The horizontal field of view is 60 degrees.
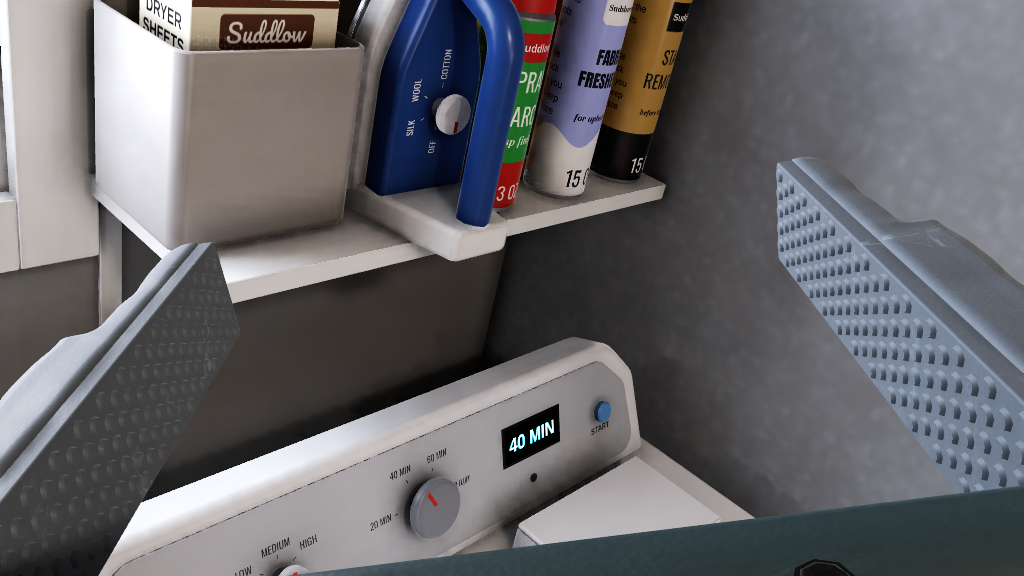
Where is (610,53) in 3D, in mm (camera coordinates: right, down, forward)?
(89, -212, 807)

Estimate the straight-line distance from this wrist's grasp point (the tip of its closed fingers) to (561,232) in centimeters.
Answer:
90.5

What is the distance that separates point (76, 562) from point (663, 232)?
35.75 inches

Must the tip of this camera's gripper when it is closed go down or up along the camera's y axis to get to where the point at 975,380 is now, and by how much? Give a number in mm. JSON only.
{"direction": "down", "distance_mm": 21}

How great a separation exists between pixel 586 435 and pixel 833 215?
77.0cm

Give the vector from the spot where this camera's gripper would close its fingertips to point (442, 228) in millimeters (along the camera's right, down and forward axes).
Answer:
(-51, -37, 487)

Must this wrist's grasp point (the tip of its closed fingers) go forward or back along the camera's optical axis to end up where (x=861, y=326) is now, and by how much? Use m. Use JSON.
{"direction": "back", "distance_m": 0.052}

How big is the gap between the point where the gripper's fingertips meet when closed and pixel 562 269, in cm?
91.5

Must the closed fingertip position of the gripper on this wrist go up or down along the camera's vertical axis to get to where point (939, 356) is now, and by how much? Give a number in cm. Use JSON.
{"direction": "down", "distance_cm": 1.9}

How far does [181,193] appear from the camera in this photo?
602mm

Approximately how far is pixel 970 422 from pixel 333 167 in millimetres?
608

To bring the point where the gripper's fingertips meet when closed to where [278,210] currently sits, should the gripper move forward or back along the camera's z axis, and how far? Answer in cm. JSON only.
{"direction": "forward", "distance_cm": 45.8}

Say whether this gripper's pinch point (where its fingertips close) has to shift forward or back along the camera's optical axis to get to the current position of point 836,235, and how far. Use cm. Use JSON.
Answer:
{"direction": "back", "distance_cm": 4.3}

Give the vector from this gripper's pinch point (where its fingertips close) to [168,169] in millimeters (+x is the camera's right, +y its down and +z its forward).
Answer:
(-227, -70, 388)

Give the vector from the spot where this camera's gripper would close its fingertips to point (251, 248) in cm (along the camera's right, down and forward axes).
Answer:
(-18.9, -2.0, 44.8)

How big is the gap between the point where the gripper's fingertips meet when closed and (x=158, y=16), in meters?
0.48

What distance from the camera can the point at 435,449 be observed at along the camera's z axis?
0.76 meters

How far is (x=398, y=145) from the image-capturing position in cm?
70.5

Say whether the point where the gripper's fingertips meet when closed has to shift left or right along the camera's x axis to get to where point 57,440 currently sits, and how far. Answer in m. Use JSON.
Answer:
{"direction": "left", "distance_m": 0.065}

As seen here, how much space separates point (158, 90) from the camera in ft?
1.91
